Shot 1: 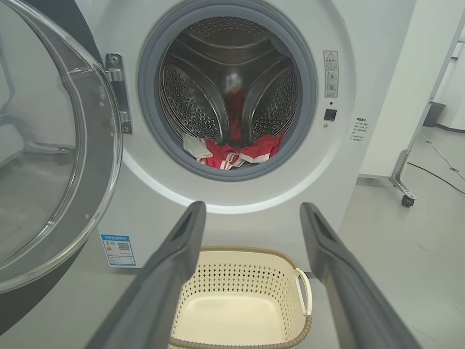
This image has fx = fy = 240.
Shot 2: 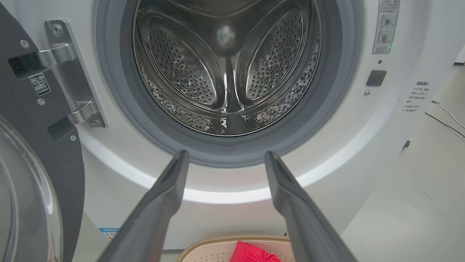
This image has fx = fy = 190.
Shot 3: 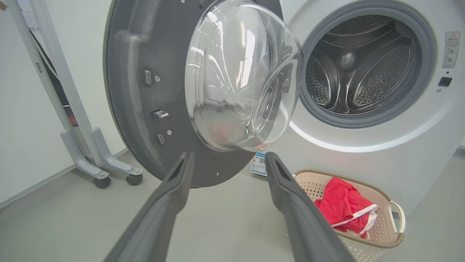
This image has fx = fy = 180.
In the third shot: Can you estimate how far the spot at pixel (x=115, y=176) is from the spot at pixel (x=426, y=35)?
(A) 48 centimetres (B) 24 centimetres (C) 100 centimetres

C

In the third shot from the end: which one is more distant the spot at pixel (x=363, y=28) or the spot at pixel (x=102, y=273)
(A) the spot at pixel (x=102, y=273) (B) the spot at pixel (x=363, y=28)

A

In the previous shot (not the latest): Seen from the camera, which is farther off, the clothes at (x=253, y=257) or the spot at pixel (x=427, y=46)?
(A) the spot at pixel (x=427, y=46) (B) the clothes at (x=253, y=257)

B

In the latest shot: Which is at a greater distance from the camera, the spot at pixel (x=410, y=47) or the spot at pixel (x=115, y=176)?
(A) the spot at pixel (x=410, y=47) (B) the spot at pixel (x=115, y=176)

B

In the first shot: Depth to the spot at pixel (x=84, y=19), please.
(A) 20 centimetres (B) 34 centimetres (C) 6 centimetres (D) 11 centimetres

B

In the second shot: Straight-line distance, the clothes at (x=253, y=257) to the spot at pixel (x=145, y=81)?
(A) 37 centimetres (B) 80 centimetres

A

